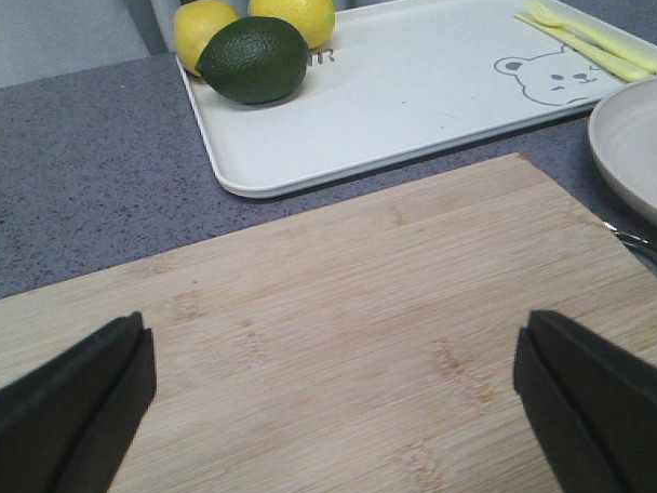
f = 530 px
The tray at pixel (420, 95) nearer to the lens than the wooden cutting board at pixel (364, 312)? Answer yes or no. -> No.
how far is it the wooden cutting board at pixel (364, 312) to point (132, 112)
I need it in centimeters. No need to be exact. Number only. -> 30
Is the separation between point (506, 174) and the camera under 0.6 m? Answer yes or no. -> Yes.
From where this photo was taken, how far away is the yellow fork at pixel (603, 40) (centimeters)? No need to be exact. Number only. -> 45
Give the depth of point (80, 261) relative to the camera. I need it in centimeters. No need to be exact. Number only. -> 31
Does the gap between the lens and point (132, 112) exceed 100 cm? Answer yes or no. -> No.
